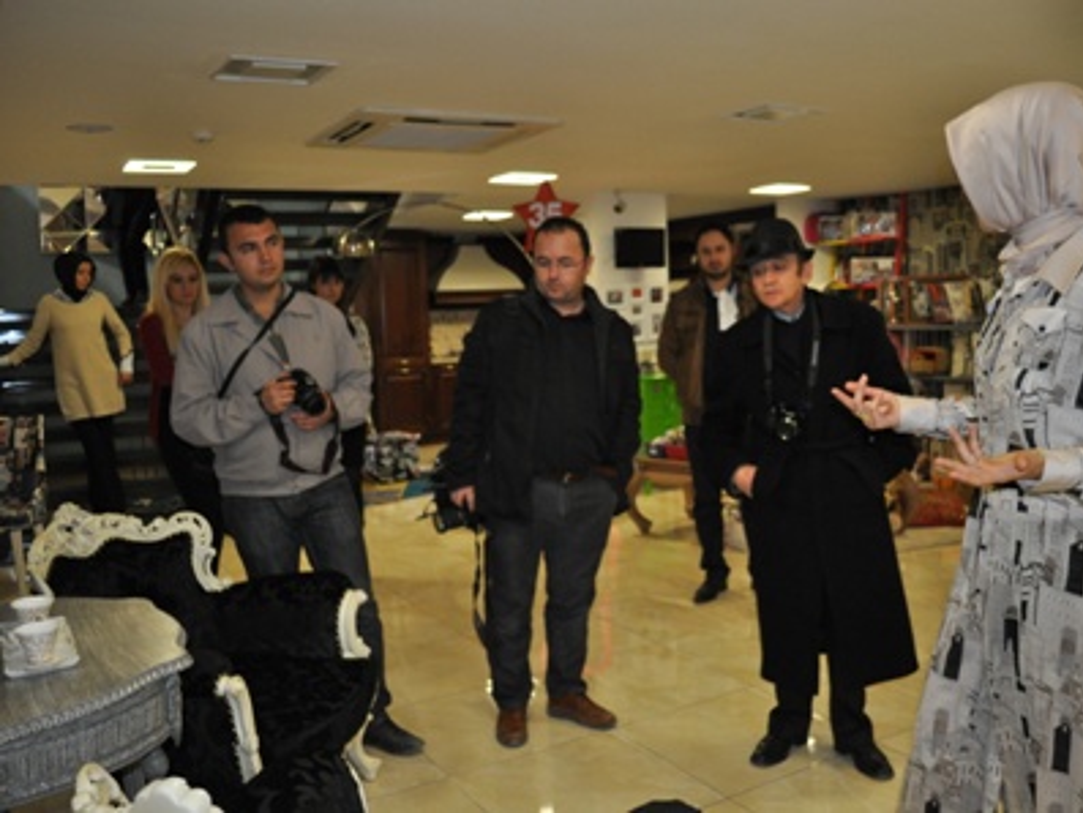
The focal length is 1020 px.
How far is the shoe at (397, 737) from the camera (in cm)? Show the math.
Edges: (366, 725), (423, 748)
True size across the line of sight ≈ 20.5 cm
Size in the image = √((423 - 366)² + (748 - 725)²) = 61 px
Depth = focal length × true size / size in the image = 1020 × 20.5 / 61 = 342.8 cm
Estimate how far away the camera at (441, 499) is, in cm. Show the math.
Edges: (436, 458), (475, 529)
True size across the line of sight ≈ 27.1 cm
Size in the image = √((475 - 436)² + (529 - 458)²) = 81 px
Depth = focal length × true size / size in the image = 1020 × 27.1 / 81 = 341.3 cm
